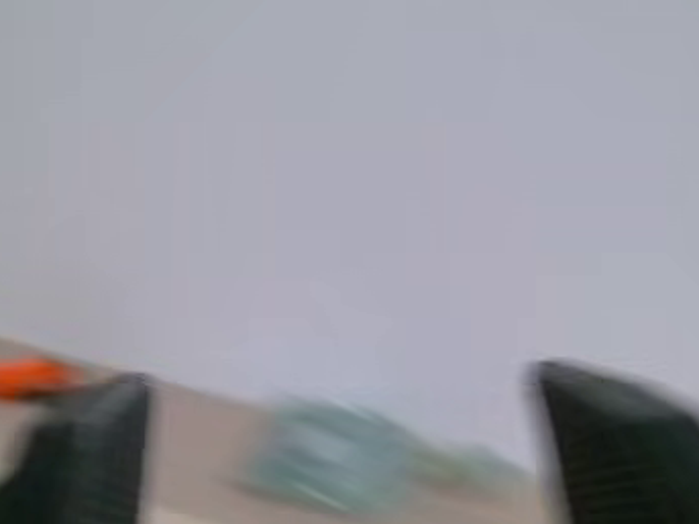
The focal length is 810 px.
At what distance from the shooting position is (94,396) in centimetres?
8.6

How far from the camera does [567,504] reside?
0.093 metres

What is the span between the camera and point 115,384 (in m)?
0.095

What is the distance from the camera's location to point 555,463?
9.8cm

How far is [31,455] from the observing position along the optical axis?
0.227 feet

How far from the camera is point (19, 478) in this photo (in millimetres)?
67

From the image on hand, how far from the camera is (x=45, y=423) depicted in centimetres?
7.5

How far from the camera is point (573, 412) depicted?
0.092m
